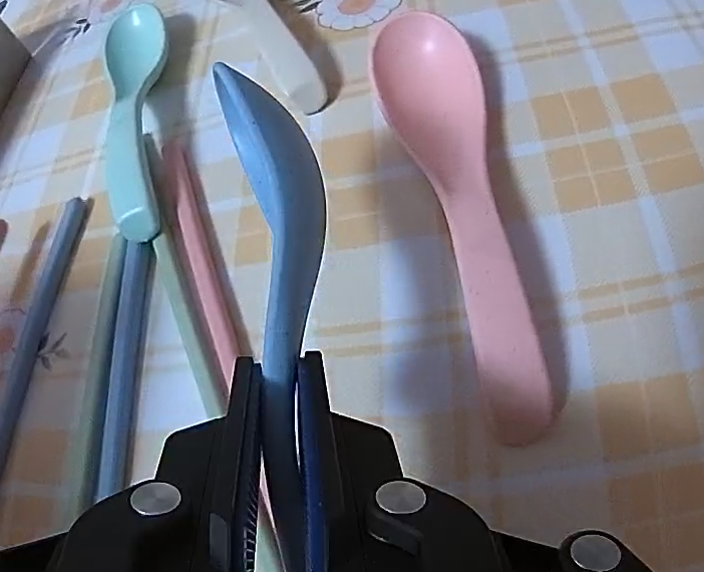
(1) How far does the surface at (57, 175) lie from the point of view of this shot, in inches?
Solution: 10.3 inches
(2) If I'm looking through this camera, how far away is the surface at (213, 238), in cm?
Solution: 21.3 centimetres
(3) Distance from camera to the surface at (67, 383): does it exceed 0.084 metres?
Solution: yes
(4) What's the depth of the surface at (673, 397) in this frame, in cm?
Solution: 14.3 centimetres
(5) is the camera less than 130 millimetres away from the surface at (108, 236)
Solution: no
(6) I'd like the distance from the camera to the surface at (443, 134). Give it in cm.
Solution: 19.4 centimetres
